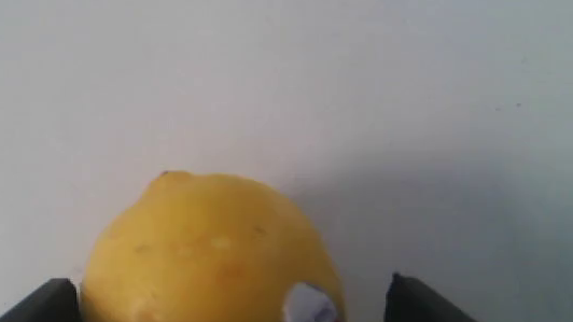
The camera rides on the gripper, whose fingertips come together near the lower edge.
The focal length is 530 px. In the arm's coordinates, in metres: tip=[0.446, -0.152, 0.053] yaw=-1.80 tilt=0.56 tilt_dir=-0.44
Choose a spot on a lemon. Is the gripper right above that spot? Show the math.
Lemon: pixel (207, 316)
Going straight down, the gripper lands at: (234, 315)
Gap right in the image ≈ -0.009 m
Gap up in the image ≈ 0.002 m
Image right, in the arm's axes = (cos(yaw), sin(yaw)) = (cos(-1.80), sin(-1.80)) = (-0.227, -0.974)
Image up, in the arm's axes = (-sin(yaw), cos(yaw)) = (0.974, -0.227)
Move = gap right · image right + gap up · image up = -0.009 · (-0.227, -0.974) + 0.002 · (0.974, -0.227) = (0.004, 0.008) m
Target = tip + move = (0.446, -0.152) + (0.004, 0.008) = (0.450, -0.144) m
Length of the move = √(0.004² + 0.008²) = 0.009 m
Lined up (within 0.02 m)? 0.009 < 0.02, so yes
